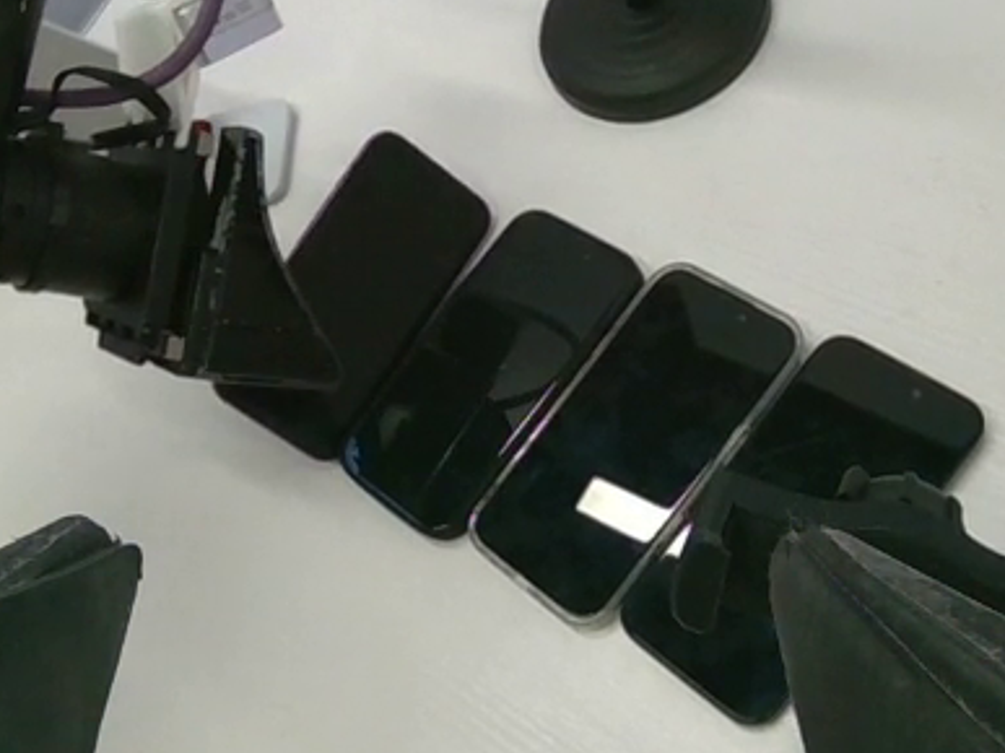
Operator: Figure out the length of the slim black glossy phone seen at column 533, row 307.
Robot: 152 millimetres end to end.
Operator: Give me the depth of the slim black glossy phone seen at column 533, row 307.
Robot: Somewhere near 502 millimetres.
